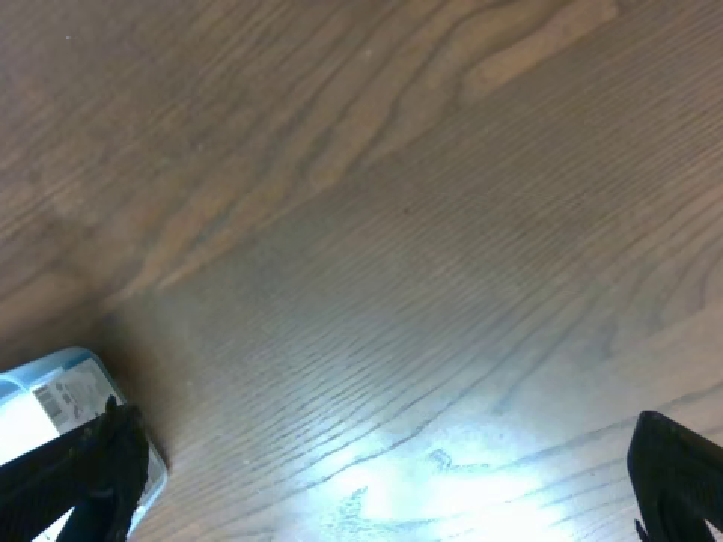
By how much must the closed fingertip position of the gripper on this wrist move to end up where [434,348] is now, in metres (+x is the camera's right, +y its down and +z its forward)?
(0.042, 0.015, 0.212)

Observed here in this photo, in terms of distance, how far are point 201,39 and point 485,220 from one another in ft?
0.66

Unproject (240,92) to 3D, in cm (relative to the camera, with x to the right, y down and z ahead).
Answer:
(-7.2, -10.7, 29.5)

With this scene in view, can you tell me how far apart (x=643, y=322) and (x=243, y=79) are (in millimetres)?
287

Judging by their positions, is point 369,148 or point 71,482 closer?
point 71,482

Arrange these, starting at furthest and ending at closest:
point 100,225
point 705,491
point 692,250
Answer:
point 100,225 > point 692,250 > point 705,491

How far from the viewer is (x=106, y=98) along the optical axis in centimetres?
30.3

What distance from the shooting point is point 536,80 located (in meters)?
0.28

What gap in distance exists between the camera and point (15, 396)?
27.1 cm

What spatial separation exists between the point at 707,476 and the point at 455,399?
0.806 ft

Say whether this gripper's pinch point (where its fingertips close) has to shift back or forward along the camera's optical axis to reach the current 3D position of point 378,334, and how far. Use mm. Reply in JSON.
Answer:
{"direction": "forward", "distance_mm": 214}

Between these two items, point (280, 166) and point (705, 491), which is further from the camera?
point (280, 166)

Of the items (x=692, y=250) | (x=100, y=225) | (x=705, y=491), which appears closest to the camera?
(x=705, y=491)

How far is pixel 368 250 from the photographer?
0.30 metres

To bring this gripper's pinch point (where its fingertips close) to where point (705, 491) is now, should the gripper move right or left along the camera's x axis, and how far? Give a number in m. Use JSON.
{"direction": "right", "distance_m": 0.047}

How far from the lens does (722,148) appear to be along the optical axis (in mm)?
275

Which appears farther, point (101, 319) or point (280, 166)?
point (101, 319)

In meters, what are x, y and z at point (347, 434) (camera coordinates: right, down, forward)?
(-0.009, 0.107, 0.321)

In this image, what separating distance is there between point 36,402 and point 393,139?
24.5cm

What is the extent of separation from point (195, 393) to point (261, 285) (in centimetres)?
8.6

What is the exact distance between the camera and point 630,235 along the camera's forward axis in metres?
0.29

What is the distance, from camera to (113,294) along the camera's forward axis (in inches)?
12.63

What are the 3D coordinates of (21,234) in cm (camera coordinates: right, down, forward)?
(-21.5, -2.3, 32.0)

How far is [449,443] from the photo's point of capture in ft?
1.04

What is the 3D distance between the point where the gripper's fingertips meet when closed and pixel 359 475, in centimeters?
25.1

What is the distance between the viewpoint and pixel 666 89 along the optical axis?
0.896 ft

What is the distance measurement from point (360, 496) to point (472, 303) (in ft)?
0.49
